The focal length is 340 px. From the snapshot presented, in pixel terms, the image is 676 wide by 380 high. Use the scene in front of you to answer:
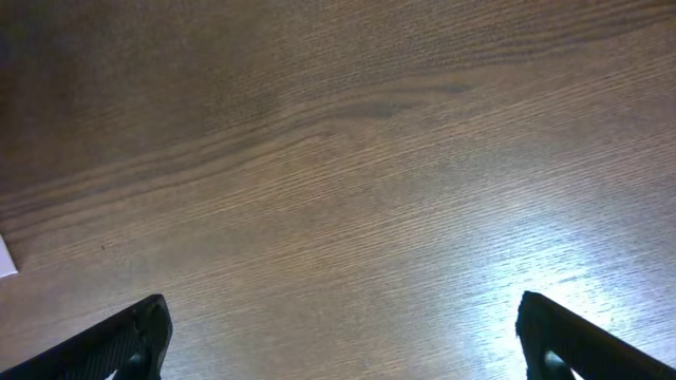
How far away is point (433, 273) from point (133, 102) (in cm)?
24.9

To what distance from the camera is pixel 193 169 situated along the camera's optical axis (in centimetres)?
24.8

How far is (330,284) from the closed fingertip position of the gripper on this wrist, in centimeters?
16.1

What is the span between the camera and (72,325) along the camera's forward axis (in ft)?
0.873

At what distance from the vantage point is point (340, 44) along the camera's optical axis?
23.4 cm

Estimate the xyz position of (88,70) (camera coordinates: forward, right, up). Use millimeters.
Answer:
(245, -178, 86)

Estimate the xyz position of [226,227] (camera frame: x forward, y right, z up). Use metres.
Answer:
(0.251, -0.080, -0.028)

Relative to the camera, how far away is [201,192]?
0.250m

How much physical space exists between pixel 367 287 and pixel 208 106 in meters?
0.173

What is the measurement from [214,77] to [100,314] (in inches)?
7.97

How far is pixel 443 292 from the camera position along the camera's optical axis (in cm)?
24.8

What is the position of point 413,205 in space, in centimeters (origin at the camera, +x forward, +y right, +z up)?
(24.3, 5.6, -1.2)

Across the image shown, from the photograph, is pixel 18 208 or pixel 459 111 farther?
pixel 18 208

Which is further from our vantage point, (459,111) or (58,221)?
(58,221)

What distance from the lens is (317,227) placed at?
0.813ft

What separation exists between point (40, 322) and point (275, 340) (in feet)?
0.613

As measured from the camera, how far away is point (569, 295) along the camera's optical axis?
0.798 feet

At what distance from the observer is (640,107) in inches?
8.97

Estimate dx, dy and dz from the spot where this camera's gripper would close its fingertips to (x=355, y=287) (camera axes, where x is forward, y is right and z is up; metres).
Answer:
(0.156, 0.015, -0.038)

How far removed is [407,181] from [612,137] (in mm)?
141

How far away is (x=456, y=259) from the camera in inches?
9.64

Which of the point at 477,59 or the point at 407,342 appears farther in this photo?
the point at 407,342

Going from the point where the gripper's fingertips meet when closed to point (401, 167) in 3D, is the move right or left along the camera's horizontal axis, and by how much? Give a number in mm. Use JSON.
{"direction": "right", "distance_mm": 47}

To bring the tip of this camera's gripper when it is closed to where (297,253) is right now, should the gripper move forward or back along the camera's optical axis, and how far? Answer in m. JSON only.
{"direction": "forward", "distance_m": 0.156}

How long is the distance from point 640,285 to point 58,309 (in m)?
0.434
